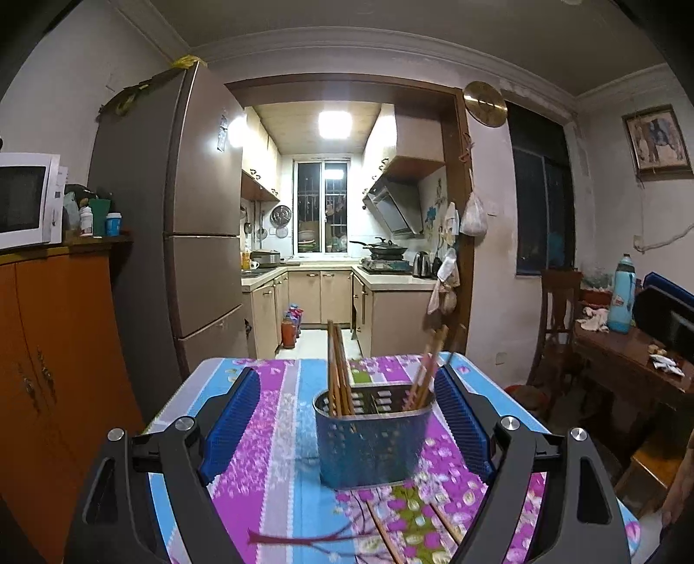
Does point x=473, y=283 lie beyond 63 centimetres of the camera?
Yes.
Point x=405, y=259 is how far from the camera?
Roughly 254 centimetres from the viewpoint.
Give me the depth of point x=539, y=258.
Estimated at 159 centimetres.
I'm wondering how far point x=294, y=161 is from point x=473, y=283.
Roughly 299 centimetres.
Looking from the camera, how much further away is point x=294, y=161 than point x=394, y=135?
Estimated 175 centimetres.
